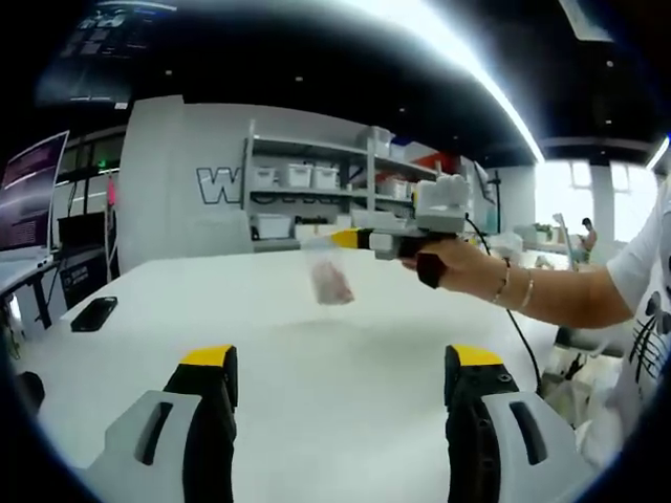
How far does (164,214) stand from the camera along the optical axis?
6.815 ft

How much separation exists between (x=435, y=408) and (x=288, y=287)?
1.476ft

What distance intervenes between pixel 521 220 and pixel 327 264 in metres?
5.680

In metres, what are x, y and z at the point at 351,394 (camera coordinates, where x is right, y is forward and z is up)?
(0.013, 0.190, -0.142)

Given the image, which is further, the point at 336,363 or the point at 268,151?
the point at 268,151

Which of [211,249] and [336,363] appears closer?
[336,363]

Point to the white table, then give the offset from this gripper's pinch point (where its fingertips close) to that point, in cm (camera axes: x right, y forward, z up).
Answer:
(316, 398), offset (-1.9, 5.8, -9.2)

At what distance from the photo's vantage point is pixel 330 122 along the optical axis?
3159 millimetres

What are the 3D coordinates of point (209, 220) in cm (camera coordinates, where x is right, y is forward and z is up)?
(-83.4, 125.5, 20.5)

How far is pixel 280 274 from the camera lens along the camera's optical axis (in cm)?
69.1

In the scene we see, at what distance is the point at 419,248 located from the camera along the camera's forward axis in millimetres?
263

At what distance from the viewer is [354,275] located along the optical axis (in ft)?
2.266

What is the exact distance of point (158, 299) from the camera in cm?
38.5

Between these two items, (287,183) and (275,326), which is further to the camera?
(287,183)

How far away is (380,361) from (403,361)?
29 mm

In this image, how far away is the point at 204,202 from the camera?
7.915ft

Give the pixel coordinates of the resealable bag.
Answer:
[328, 276]

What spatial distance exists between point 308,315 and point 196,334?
0.652 ft

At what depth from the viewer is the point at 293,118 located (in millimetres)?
2860
